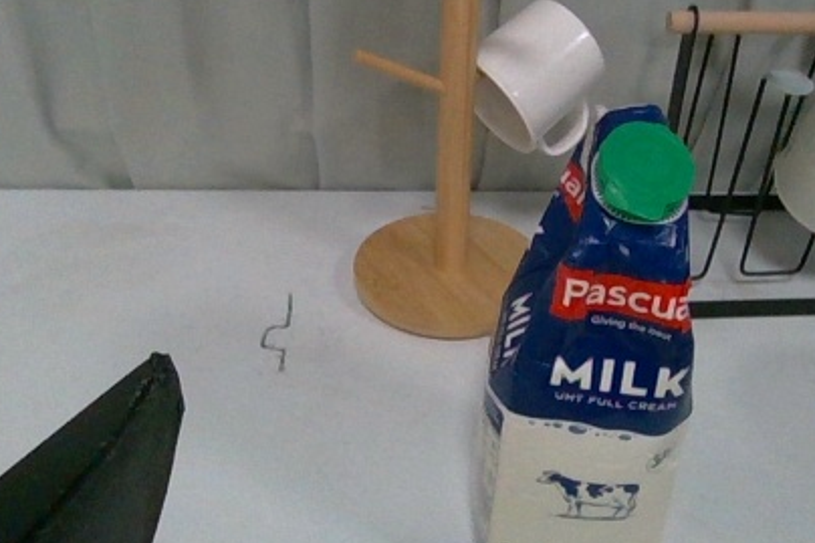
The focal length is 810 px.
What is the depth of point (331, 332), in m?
0.493
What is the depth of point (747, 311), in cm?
50.9
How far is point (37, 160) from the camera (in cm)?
60.4
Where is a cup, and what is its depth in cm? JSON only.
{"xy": [539, 63], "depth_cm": 46.1}
